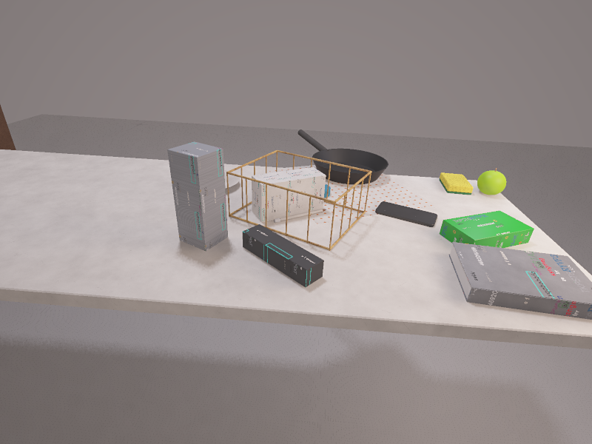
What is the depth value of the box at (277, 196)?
801 millimeters
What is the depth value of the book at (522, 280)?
610 millimeters
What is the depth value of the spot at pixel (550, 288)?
592 millimeters
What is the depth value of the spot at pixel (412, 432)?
1345 millimeters
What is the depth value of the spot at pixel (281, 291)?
602 millimeters
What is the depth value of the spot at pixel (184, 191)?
659 millimeters
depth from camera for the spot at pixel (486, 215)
813 millimeters
